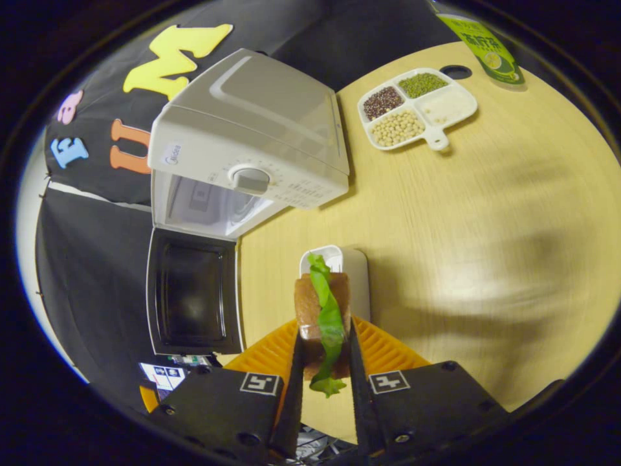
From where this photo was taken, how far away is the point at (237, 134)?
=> 15.6cm.
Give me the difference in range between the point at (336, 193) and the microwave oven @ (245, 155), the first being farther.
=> 7.8cm.
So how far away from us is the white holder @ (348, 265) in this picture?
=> 19.5cm.
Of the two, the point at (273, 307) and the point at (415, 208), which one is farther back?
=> The point at (273, 307).
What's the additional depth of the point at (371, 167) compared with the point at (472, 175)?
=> 10.5cm.
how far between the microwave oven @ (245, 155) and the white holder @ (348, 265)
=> 15.3cm.
